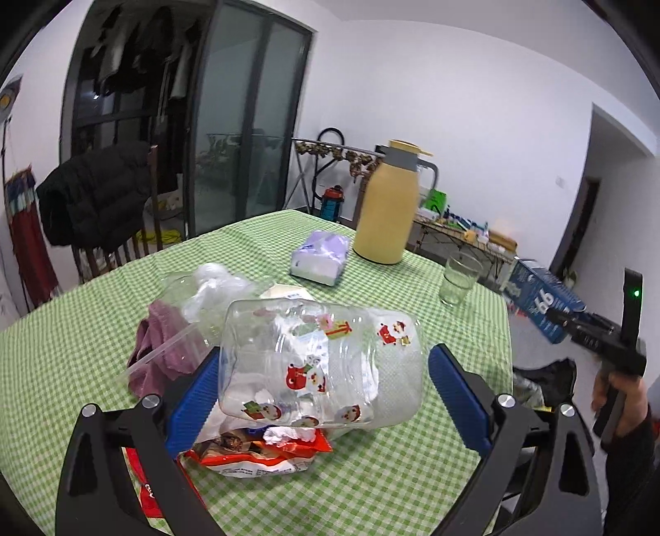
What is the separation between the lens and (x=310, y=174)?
115.31 inches

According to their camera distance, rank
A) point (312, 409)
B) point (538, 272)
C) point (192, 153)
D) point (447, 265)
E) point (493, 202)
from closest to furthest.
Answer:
1. point (312, 409)
2. point (538, 272)
3. point (447, 265)
4. point (192, 153)
5. point (493, 202)

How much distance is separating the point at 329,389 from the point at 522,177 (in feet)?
8.75

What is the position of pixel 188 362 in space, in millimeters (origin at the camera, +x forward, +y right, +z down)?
(219, -139, 86)

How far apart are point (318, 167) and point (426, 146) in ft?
4.35

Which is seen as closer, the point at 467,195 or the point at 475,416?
the point at 475,416

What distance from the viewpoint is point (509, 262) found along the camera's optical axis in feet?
5.66

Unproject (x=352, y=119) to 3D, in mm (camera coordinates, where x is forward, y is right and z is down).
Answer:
(2437, 301, -1763)

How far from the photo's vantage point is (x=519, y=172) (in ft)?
5.67

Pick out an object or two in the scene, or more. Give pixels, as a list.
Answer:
- clear jar (322, 359)

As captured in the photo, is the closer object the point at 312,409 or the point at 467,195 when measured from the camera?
the point at 312,409

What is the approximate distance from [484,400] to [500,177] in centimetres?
261.2

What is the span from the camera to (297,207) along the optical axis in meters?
3.12

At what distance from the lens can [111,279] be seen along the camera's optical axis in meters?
0.40

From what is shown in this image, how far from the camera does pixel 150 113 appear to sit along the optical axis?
207.5 centimetres

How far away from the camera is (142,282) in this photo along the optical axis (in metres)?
0.42

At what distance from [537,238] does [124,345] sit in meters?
2.91

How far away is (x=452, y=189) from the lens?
7.184ft
